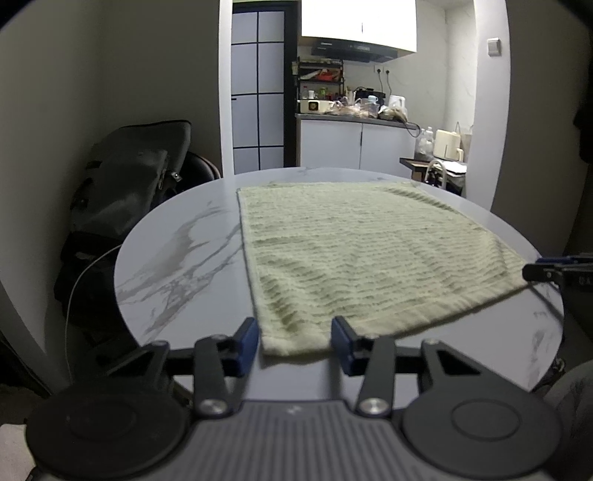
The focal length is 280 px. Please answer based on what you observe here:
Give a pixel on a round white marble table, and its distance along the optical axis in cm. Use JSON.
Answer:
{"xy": [178, 266], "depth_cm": 23.9}

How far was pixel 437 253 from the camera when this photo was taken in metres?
0.261

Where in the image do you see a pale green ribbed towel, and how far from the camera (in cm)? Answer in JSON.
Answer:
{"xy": [363, 255], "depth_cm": 25.5}

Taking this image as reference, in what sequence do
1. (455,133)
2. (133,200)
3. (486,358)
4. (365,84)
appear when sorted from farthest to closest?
(365,84) > (455,133) > (133,200) > (486,358)

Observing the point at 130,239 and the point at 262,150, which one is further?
the point at 262,150

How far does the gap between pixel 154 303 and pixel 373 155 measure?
7.156ft

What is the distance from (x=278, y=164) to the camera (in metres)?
2.583

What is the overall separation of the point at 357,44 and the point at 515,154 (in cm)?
156.9

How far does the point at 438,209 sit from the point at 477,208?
12.1 cm

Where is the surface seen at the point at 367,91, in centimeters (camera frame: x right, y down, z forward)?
(64.9, -150.2, 201.9)

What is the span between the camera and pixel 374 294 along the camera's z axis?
0.207 metres

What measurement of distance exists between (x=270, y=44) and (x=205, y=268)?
8.658ft

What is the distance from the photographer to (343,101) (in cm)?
201.8

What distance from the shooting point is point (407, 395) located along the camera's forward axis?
131 mm

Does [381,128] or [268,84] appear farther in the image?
[268,84]

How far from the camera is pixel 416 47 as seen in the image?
5.260 ft

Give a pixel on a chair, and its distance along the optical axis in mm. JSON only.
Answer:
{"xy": [196, 172], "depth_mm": 767}

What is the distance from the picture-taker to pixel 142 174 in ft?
2.096

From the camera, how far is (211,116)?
78.8cm

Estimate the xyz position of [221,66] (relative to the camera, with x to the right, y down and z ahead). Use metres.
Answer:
(-0.245, -0.659, 0.726)
